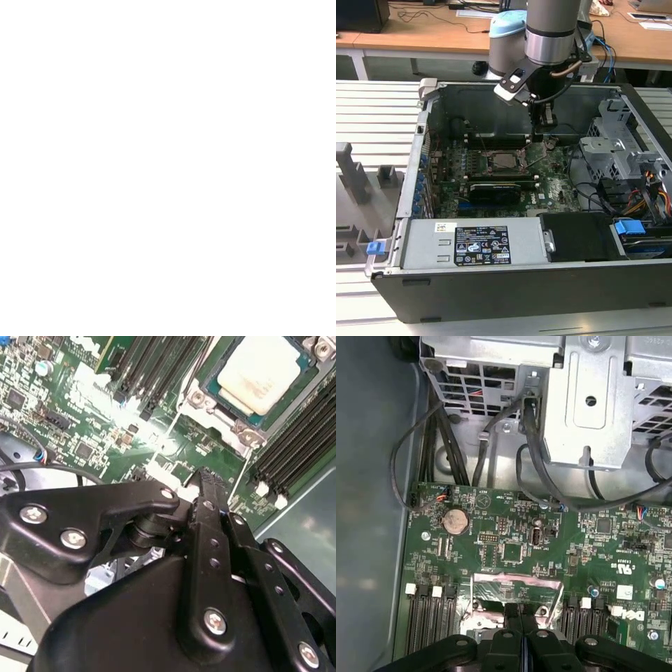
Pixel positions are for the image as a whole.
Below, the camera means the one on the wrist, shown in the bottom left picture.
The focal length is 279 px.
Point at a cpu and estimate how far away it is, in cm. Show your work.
Position in the image: (260, 371)
Edge pixels: (235, 350), (285, 390)
Size in pixels = √((285 - 235)² + (390 - 350)²) = 64 px
Physical size ≈ 4.3 cm
Distance = focal length × physical size / size in pixels = 279 × 4.3 / 64 = 18.7 cm
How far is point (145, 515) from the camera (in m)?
0.106
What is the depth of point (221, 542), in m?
0.096
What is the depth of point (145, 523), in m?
0.107
